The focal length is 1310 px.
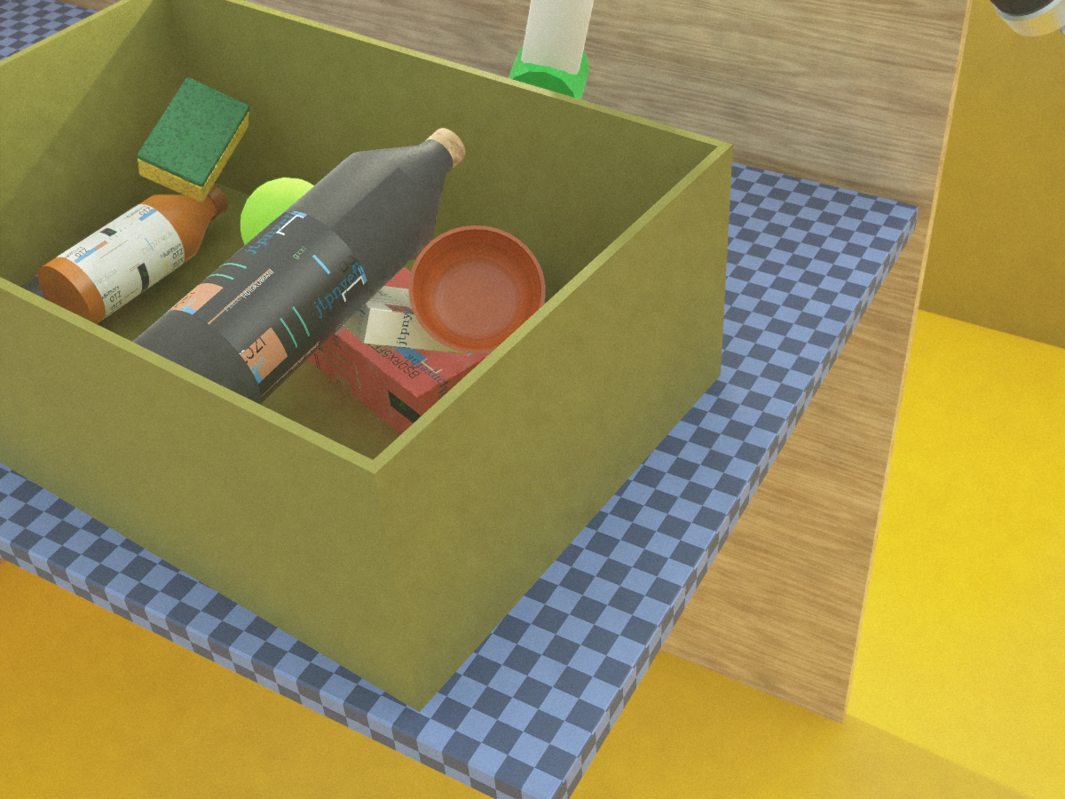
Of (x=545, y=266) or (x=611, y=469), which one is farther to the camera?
(x=545, y=266)

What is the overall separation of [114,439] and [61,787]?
1.130 metres

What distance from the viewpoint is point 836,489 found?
156.8 centimetres

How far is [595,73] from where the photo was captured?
137.7cm

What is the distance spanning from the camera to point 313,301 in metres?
0.896

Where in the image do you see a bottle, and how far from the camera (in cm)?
(129,254), 111.6 cm

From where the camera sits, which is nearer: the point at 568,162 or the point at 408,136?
the point at 568,162

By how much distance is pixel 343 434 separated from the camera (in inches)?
41.79

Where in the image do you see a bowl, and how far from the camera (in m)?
(475, 288), 0.980 m

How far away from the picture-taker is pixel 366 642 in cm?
84.6

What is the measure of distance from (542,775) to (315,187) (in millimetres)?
441

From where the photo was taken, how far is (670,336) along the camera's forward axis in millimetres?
980

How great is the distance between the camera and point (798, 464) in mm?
1575

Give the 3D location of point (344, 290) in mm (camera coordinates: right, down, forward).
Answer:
(-131, -76, 916)

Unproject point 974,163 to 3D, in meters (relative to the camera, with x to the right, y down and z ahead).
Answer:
(0.769, -0.410, 2.278)

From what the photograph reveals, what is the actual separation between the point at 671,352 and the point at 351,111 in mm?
389

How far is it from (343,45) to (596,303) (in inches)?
16.22

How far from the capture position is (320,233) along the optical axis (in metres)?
0.911

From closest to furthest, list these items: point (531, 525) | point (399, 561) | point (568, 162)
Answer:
point (399, 561) < point (531, 525) < point (568, 162)
